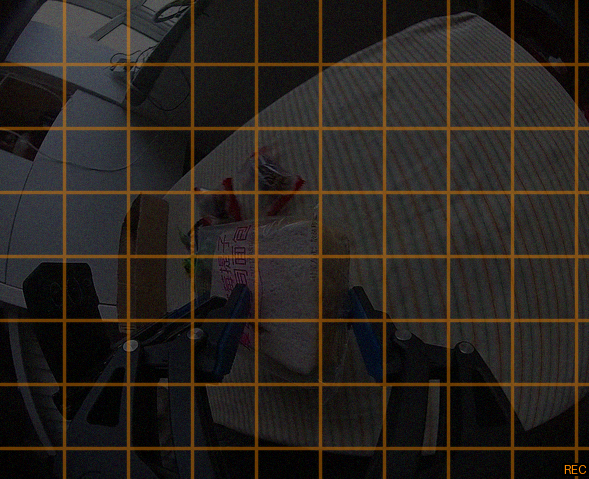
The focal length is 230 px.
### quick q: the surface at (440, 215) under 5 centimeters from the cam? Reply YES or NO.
NO

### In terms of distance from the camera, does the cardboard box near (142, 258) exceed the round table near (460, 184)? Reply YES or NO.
YES

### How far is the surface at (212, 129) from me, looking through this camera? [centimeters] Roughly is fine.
71 centimeters

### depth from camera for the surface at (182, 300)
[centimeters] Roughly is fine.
29 centimeters

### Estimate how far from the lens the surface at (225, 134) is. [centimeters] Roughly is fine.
74 centimeters

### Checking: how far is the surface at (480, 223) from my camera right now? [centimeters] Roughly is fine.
11 centimeters

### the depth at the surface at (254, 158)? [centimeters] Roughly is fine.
21 centimeters

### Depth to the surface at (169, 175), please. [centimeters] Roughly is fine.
64 centimeters

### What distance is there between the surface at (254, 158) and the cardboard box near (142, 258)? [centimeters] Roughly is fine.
26 centimeters

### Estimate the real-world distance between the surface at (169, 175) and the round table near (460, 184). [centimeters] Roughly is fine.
76 centimeters

